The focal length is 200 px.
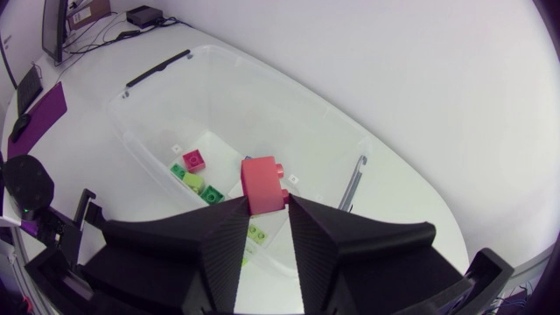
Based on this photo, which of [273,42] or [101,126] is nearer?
[101,126]

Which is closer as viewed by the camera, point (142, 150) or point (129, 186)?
point (142, 150)

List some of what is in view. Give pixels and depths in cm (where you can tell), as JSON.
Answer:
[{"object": "open container", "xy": [157, 114], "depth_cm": 25.5}, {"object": "red brick", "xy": [262, 183]}]

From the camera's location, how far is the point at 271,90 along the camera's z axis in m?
0.260

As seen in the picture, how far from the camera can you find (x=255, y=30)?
1.731 feet

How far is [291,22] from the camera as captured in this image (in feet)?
1.470

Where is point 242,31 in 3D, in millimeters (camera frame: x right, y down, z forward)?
(-94, -371, 559)

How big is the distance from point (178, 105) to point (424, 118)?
1.743ft

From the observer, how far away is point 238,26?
555mm

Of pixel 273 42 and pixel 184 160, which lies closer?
pixel 184 160

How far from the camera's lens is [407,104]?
395mm

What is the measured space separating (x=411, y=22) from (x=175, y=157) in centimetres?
55.0

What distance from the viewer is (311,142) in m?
0.272

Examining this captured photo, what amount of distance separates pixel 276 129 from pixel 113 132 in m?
0.365

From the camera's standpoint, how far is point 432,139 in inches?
15.46

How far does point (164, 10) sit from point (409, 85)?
1.054 metres

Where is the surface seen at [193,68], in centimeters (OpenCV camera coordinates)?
(-11.8, -11.9, 26.8)

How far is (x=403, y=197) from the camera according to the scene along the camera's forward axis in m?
0.402
